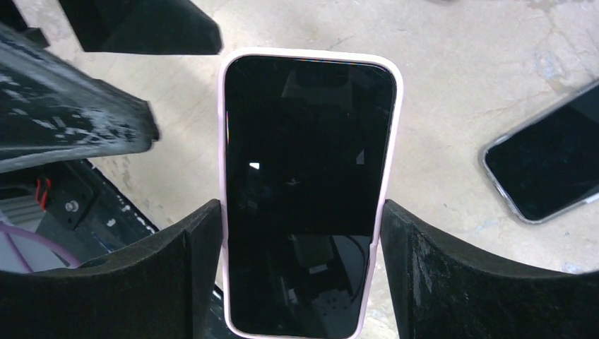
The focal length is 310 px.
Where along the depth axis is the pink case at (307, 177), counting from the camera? 133 millimetres
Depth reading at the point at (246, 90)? 122 millimetres
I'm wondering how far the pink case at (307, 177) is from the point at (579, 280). 98 millimetres
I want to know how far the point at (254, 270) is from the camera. 148 millimetres
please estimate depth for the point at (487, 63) 243 millimetres
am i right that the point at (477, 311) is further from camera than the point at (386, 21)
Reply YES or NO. NO
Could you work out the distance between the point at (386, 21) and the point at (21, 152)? 259 millimetres
